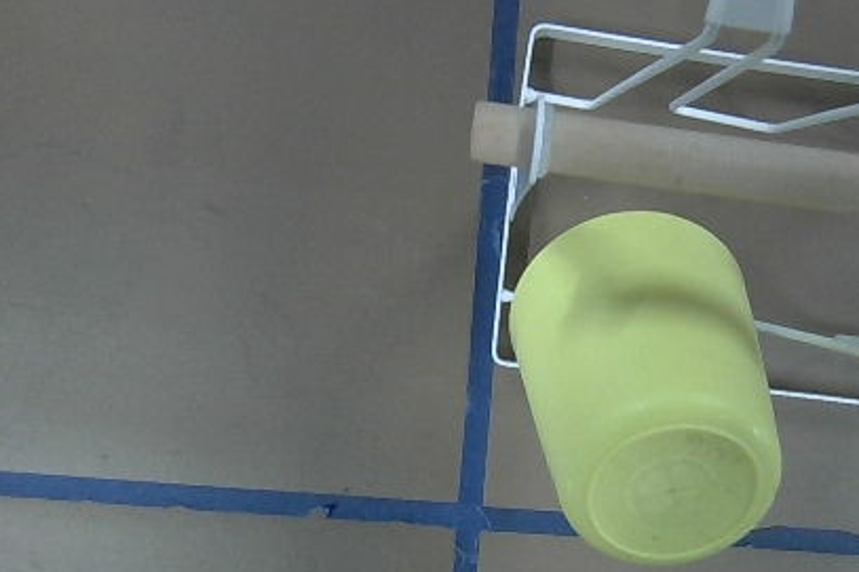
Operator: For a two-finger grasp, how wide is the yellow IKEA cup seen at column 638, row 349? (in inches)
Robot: Looks like 2.5 inches.
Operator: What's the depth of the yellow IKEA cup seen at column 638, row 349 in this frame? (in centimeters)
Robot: Close to 24.9 centimeters.
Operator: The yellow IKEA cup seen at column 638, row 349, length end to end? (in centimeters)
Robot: About 10.2 centimeters.
